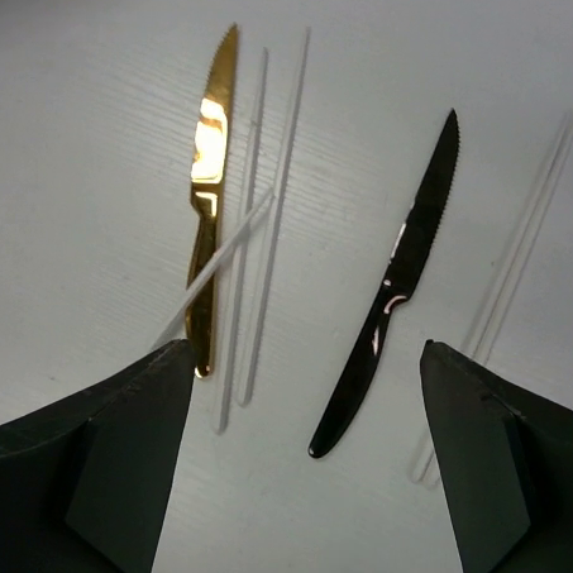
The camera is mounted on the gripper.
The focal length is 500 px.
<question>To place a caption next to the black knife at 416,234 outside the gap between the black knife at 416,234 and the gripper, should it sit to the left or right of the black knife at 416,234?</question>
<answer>right</answer>
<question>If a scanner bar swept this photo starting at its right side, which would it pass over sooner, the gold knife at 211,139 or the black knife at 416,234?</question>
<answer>the black knife</answer>
